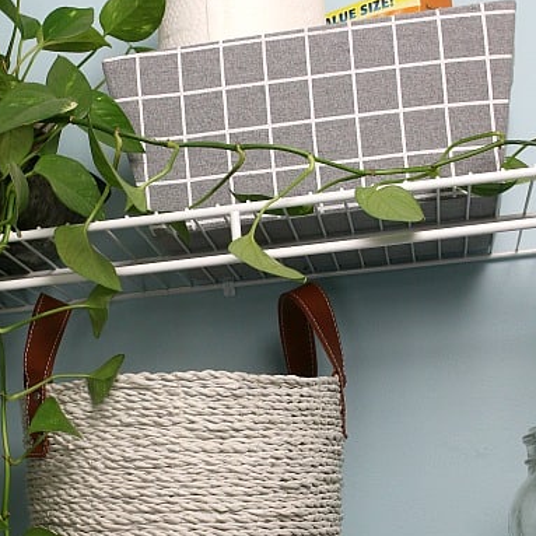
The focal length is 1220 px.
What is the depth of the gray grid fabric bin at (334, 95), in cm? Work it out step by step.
Opposite edges: (107, 90), (515, 31)
Physical size ≈ 32.6 cm
Size in pixels = √((515 - 107)² + (90 - 31)²) = 412 px
Distance from the camera = focal length × physical size / size in pixels = 1220 × 32.6 / 412 = 96.5 cm
